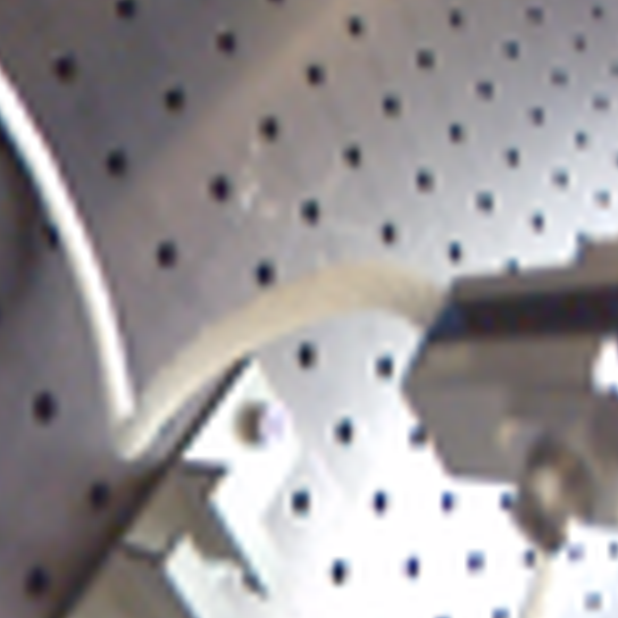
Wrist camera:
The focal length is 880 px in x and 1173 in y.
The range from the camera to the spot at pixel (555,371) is 11 cm.
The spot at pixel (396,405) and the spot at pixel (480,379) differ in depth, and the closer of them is the spot at pixel (480,379).
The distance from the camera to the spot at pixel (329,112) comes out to 29 cm.
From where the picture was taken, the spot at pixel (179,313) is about 25 cm away.
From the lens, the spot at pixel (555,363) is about 11 cm away.
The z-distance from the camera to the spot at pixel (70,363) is 23 cm.
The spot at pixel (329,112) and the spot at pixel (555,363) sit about 19 cm from each other.
